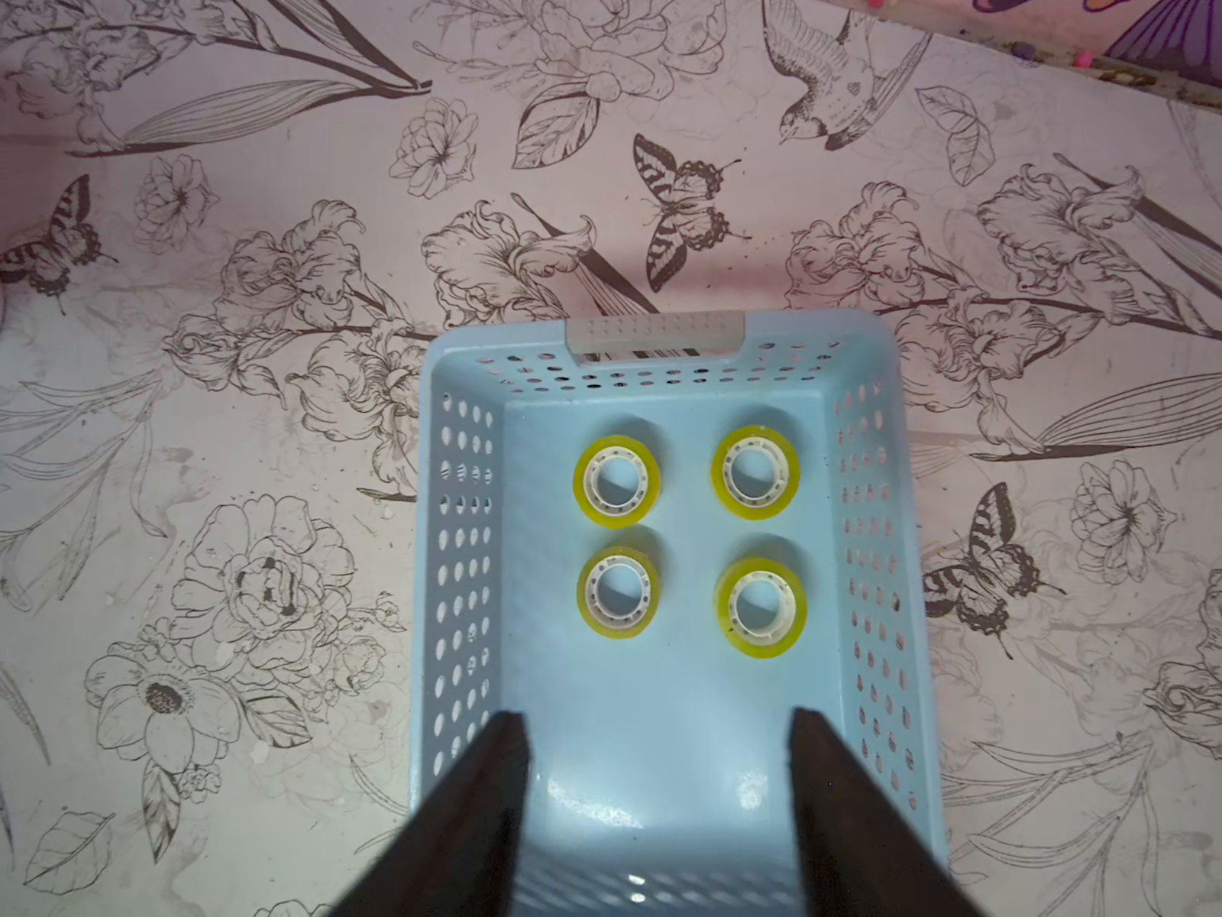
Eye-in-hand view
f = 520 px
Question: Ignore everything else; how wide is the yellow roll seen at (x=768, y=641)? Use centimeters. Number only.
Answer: 4.8

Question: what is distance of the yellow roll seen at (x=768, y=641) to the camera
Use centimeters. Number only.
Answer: 27.4

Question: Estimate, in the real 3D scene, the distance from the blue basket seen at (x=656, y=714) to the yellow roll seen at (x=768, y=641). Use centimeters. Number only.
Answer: 7.5

